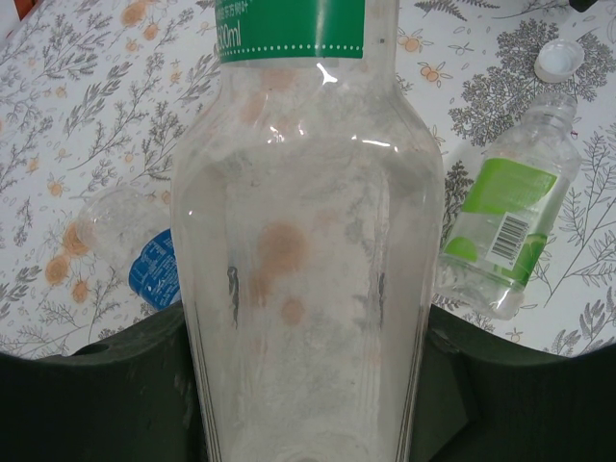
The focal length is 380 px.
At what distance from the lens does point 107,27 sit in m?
0.431

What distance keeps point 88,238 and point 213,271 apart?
0.362 metres

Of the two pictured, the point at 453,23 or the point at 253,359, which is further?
the point at 453,23

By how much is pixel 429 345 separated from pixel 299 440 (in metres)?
0.037

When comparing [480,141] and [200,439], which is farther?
[480,141]

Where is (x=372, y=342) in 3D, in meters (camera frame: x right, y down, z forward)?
(0.015, 0.024, 0.082)

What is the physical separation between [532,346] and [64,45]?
1.868 ft

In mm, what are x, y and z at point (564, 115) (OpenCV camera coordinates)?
(179, -80, 257)

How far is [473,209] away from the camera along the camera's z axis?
0.816 ft

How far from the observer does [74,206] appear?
395 millimetres

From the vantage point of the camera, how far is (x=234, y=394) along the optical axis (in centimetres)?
8.4

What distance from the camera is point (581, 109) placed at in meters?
0.292

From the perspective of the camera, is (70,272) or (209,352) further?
(70,272)

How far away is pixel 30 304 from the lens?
387 millimetres

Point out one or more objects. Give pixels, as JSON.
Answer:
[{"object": "clear bottle", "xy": [308, 242]}]

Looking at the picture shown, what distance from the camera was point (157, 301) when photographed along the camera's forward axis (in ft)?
0.949

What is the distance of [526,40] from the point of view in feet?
1.023

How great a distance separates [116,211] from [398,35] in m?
0.319
